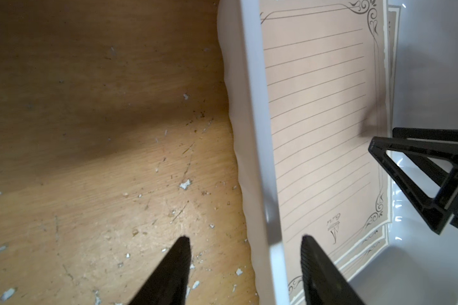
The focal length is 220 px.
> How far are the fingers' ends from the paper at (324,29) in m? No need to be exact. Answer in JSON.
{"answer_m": 0.16}
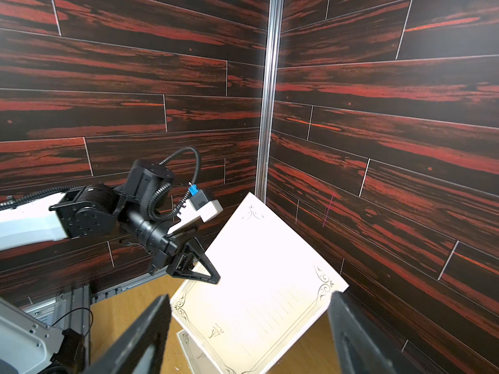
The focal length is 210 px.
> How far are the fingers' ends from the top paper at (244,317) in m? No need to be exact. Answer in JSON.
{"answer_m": 0.29}
